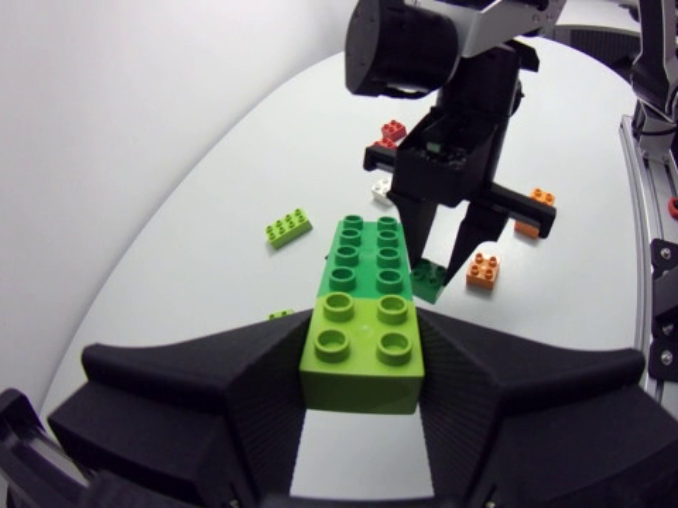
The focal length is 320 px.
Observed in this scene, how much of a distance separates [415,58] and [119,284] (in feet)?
2.171

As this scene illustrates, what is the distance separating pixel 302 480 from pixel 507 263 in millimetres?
321

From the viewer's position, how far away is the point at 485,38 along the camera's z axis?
0.143m

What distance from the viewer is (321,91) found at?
73.4cm

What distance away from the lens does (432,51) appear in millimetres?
151

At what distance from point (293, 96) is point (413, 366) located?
830 mm

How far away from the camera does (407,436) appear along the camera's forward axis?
26.2 centimetres

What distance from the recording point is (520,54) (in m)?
0.161

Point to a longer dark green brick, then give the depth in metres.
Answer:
[379,254], 0.115 metres

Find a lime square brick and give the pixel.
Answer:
[365,346]

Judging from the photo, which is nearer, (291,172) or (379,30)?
(379,30)

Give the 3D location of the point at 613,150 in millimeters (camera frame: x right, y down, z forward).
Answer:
(434, -156, 349)

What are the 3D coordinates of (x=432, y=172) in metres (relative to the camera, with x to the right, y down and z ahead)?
(0.055, -0.048, 0.180)

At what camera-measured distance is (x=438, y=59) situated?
0.507 feet

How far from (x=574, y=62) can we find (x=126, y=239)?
1.141m

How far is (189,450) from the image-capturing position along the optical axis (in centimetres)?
3.0

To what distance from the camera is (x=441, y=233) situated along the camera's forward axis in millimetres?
380

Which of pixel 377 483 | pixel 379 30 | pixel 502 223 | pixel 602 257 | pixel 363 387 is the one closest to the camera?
pixel 363 387

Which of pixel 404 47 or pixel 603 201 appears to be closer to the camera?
pixel 404 47
